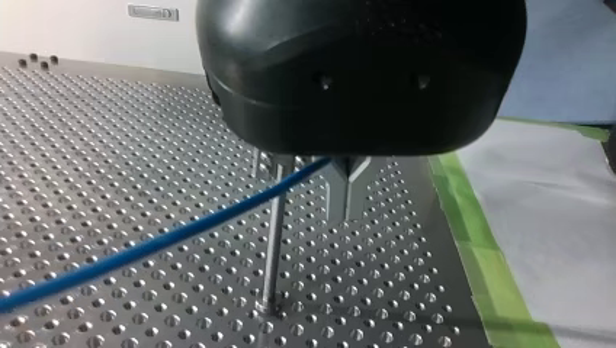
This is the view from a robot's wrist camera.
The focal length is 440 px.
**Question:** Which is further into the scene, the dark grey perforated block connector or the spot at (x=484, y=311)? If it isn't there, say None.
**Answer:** None

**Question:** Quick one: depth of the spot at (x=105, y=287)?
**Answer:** 300 mm

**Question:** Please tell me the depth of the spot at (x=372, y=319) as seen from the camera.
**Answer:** 306 mm

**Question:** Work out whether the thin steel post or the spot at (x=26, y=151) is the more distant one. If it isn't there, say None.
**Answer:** the spot at (x=26, y=151)

